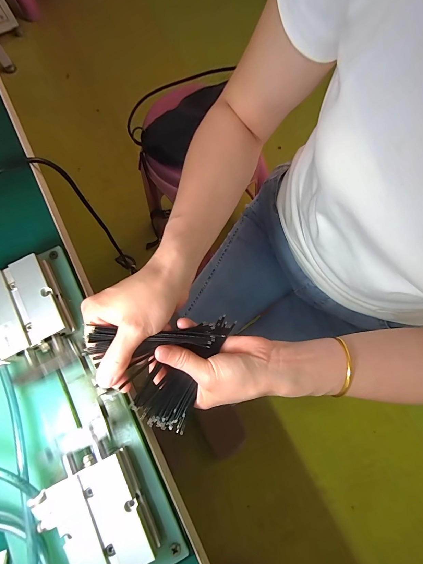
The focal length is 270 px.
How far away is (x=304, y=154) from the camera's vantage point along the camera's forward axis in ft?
1.249

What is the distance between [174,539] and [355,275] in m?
0.310

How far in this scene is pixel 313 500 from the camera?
2.628 feet

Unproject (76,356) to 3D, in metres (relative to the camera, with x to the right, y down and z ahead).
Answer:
(-0.106, 0.061, 0.211)

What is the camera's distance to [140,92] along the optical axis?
2.026 m

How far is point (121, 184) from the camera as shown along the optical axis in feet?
4.063

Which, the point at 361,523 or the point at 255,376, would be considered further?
the point at 361,523

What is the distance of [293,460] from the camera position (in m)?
0.868

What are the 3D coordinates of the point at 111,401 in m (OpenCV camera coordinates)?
(-0.083, 0.101, 0.217)

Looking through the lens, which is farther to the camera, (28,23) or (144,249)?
(28,23)

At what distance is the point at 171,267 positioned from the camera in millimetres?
227

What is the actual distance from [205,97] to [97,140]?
809mm

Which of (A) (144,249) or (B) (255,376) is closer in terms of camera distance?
(B) (255,376)

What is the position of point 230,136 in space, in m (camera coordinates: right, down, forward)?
(0.020, -0.141, 0.289)

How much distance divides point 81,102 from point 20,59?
0.435 metres

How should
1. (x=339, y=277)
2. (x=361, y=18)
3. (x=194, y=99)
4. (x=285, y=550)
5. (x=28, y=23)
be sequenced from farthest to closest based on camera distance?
1. (x=28, y=23)
2. (x=285, y=550)
3. (x=194, y=99)
4. (x=339, y=277)
5. (x=361, y=18)

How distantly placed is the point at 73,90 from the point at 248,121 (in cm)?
136.9

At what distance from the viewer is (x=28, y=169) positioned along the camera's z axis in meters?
0.303

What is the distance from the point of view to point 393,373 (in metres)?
0.241

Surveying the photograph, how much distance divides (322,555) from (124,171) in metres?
1.595

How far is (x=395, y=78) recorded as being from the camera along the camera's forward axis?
0.538 ft

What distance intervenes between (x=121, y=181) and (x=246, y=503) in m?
1.324

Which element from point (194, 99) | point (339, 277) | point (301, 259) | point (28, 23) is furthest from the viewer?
point (28, 23)
